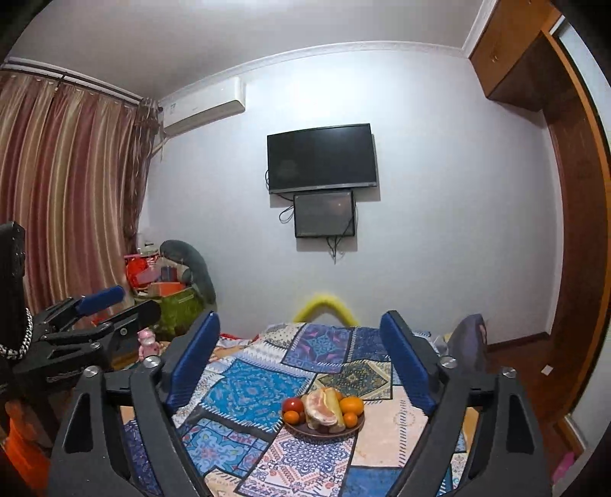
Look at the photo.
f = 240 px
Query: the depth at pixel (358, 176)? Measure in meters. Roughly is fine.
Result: 1.42 meters
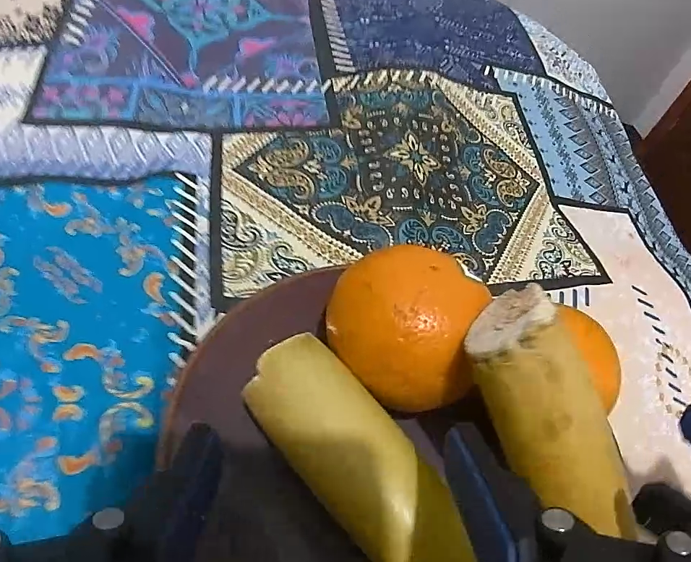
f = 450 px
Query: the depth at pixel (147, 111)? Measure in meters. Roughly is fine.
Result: 0.24 meters
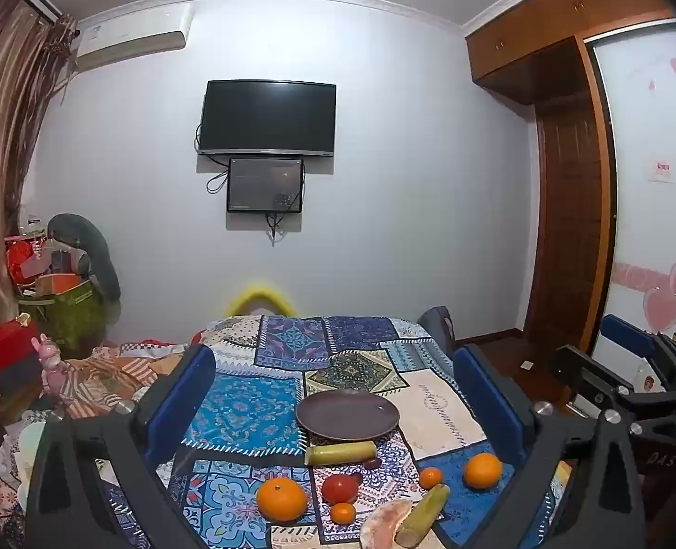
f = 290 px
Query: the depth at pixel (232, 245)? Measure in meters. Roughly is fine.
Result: 1.49 meters
